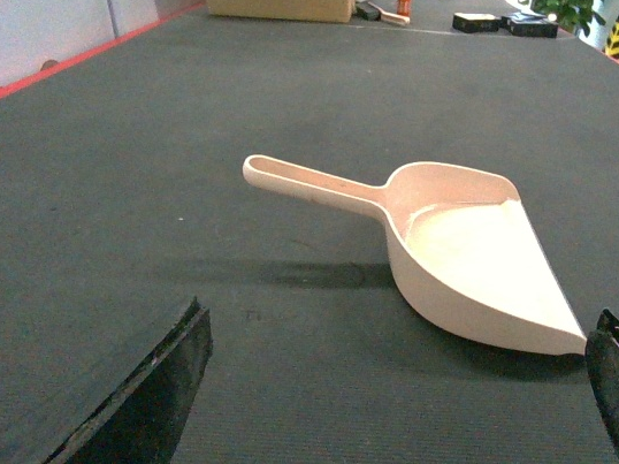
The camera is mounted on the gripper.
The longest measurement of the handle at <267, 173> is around 4.8 inches.
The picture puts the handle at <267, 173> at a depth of 15.9 inches.
